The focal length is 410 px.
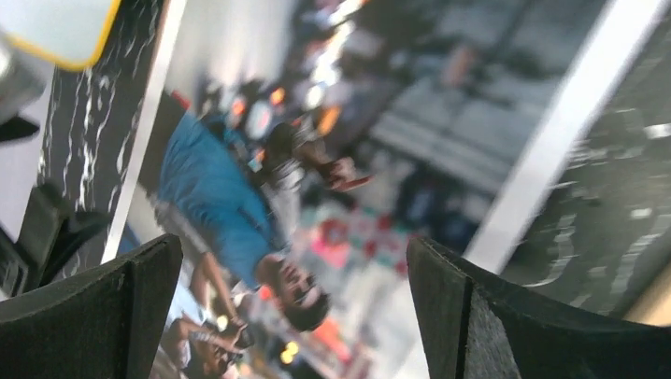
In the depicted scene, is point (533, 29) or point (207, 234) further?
point (207, 234)

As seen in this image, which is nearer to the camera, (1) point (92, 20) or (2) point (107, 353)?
(2) point (107, 353)

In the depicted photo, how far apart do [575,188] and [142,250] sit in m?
0.19

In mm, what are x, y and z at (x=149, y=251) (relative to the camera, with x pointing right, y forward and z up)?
(-56, 119, -19)

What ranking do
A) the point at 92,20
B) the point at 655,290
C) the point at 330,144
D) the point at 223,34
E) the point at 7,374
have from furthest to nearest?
the point at 92,20, the point at 223,34, the point at 330,144, the point at 655,290, the point at 7,374

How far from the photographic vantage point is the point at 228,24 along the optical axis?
290mm

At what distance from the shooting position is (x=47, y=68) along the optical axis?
42.8cm

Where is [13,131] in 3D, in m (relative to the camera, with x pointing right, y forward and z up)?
(-0.235, 0.280, 0.043)

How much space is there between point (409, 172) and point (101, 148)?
0.31 meters

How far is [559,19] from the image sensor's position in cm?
19.2

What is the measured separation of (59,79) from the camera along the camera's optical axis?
0.42 metres

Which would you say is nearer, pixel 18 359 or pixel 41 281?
pixel 18 359

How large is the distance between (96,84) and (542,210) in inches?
15.62

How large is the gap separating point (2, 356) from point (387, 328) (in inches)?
8.08

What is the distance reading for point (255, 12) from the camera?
278 millimetres

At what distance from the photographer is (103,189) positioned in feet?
1.26

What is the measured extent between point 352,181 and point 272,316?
0.11m

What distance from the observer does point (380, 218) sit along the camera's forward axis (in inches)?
9.41

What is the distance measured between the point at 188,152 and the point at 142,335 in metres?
0.23

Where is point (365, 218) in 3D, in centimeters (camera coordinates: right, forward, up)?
(1.8, 24.4, -1.8)

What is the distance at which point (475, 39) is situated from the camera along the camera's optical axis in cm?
21.0

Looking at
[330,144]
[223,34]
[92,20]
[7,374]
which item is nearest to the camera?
[7,374]

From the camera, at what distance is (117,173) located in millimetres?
371
